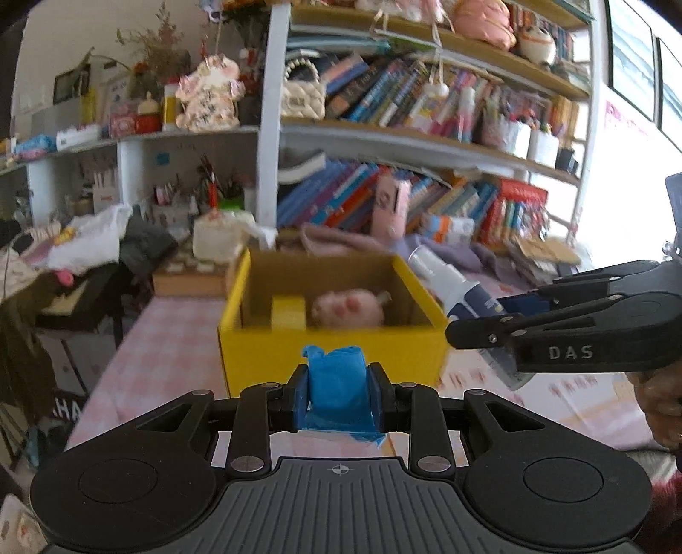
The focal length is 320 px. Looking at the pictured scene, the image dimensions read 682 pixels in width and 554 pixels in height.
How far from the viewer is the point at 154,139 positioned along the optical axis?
2.604 ft

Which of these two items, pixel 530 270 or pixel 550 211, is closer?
pixel 530 270

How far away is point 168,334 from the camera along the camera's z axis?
1.441 ft

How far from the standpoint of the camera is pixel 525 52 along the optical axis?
1.875 feet

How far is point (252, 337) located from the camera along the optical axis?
28.4 cm

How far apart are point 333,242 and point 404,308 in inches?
11.92

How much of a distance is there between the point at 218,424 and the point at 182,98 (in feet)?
2.33

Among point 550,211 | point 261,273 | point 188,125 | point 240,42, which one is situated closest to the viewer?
point 261,273

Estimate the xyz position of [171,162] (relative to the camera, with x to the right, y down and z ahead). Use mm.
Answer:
(-549, -426, 854)

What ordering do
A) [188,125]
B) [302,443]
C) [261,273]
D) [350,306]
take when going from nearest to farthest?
[302,443] → [350,306] → [261,273] → [188,125]

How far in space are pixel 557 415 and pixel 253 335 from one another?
0.41 meters

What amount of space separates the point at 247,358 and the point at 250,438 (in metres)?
0.24

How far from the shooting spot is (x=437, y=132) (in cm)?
74.2

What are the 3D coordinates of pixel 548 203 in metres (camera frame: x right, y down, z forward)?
(0.746, -0.331, 0.939)

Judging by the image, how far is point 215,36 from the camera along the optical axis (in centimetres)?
61.9

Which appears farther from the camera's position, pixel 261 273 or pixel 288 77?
pixel 288 77

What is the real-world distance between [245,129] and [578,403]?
2.809 ft

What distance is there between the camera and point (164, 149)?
2.742 ft

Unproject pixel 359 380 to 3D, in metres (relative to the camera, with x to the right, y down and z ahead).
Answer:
(0.008, 0.036, 0.132)

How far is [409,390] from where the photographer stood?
3.92 inches

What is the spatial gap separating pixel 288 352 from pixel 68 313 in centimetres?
47.7

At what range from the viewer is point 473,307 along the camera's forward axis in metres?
0.19

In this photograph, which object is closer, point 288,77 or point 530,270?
point 288,77
